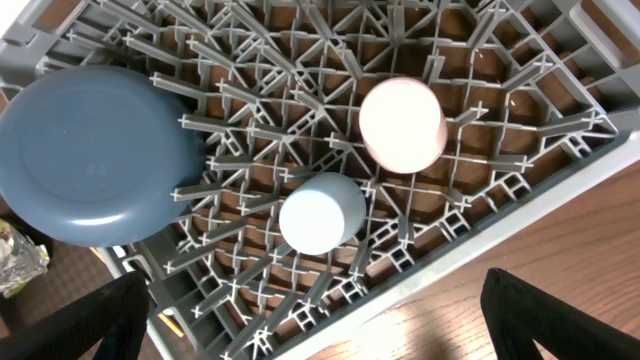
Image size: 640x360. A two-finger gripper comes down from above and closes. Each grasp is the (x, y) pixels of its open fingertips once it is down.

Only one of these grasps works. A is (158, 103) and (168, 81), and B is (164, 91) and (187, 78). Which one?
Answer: B

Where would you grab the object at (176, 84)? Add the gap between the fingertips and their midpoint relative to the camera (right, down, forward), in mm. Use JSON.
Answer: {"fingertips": [[165, 93], [186, 76]], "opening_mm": 32, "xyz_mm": [-152, -100, 350]}

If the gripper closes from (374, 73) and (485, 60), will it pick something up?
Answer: No

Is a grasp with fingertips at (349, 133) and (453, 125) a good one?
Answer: Yes

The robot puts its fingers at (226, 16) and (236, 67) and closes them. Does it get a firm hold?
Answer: No

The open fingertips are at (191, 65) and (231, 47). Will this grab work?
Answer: Yes

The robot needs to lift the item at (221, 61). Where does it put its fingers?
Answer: [[192, 55], [227, 49]]

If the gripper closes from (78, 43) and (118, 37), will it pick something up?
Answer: Yes

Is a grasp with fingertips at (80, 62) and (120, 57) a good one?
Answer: No

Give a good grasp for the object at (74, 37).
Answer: [[88, 59], [90, 27]]

